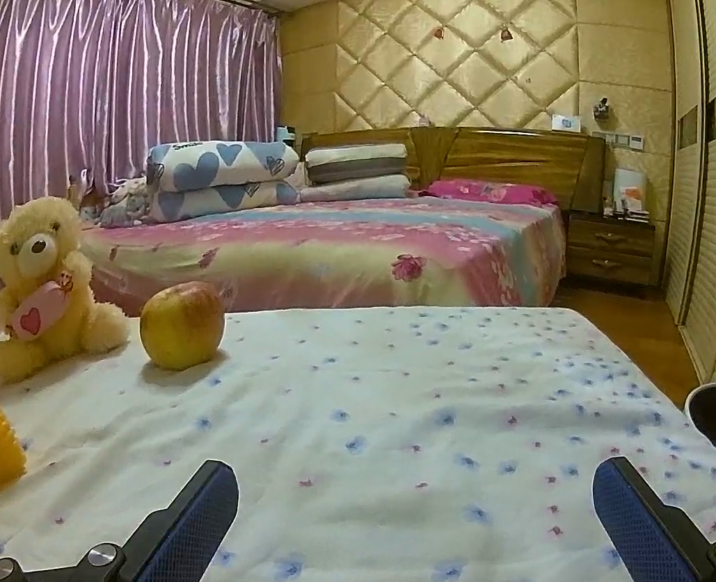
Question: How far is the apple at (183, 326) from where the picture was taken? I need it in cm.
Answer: 39.2 centimetres

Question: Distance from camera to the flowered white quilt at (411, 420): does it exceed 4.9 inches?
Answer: Yep

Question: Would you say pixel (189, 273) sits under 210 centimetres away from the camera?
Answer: Yep

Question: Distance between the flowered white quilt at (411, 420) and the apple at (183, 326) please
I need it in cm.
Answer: 23.5 centimetres

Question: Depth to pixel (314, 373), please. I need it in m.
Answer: 0.387 metres

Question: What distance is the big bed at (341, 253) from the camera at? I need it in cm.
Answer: 90.4 centimetres

